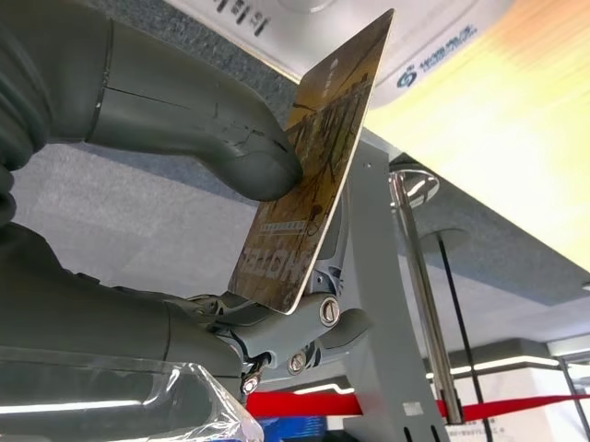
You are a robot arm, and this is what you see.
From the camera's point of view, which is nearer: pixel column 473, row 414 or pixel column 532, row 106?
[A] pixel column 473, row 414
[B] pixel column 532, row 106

B

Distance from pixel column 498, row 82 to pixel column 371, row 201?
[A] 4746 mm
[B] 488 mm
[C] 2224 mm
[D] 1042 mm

D

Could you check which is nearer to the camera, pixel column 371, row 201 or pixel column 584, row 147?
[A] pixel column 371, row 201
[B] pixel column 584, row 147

B

